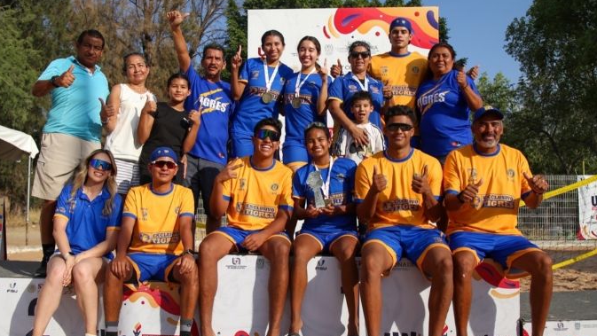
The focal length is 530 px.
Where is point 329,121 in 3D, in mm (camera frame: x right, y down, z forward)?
(621, -921, 10634)

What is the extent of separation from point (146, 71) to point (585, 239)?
477 inches

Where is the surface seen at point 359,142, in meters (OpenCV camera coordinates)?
(0.59, -0.25, 5.10)

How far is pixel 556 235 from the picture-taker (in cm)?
1330

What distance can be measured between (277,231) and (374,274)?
961 mm

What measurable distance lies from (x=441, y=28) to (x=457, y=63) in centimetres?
2340

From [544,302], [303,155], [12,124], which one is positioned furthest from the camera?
[12,124]

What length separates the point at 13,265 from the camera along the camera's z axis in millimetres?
5366

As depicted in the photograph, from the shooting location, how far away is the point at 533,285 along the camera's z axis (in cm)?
401

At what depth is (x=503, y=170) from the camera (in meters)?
4.43

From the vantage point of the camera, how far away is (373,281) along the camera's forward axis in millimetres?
3930

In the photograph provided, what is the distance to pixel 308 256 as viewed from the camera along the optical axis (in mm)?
4254

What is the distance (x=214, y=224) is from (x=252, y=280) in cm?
86

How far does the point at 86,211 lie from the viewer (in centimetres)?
449

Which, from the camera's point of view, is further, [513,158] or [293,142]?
[293,142]

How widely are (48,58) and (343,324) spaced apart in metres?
23.5

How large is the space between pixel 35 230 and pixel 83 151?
46.4 feet

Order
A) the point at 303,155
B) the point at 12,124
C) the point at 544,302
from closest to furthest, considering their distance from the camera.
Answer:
1. the point at 544,302
2. the point at 303,155
3. the point at 12,124

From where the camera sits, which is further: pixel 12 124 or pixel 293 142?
pixel 12 124

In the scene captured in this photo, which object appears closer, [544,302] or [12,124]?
[544,302]

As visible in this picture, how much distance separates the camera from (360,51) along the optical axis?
17.9ft

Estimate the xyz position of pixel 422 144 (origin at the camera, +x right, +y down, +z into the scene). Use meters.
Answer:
(1.24, -0.23, 5.31)

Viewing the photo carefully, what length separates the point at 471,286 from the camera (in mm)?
4098
